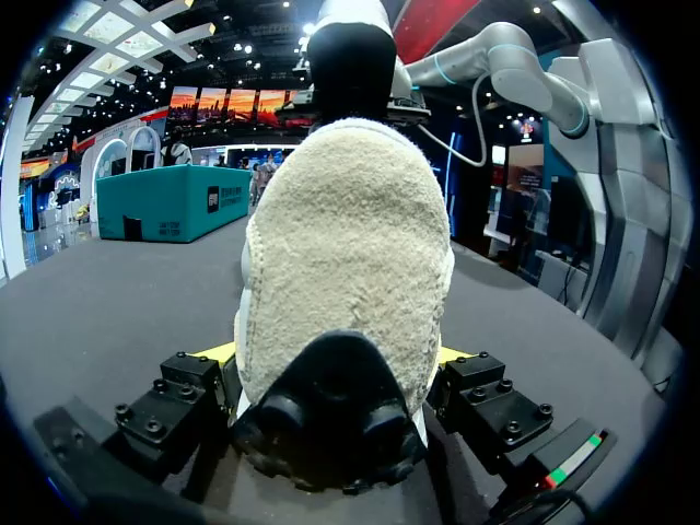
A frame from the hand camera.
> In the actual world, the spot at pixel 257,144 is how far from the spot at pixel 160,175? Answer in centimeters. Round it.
486 centimeters
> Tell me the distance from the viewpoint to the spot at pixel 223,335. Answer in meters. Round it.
0.15 meters
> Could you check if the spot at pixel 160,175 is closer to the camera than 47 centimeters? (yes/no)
yes
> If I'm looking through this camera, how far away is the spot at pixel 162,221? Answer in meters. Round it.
0.33 meters
